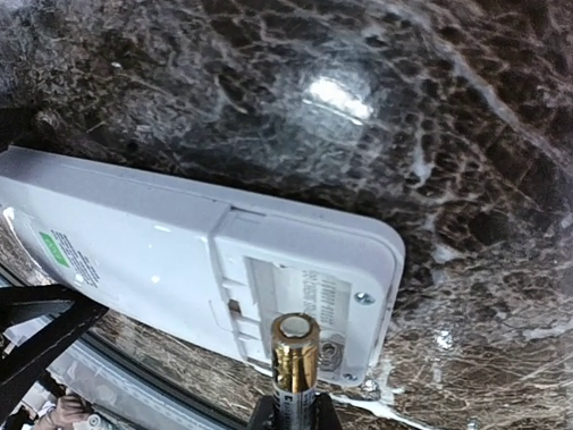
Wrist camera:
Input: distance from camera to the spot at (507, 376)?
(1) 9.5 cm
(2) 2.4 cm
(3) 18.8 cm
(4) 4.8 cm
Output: 1
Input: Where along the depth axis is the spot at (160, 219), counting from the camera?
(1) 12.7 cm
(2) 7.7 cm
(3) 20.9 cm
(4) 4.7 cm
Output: 2
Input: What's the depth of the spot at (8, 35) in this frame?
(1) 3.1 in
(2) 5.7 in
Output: 1
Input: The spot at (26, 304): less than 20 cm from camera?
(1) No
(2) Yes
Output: 2
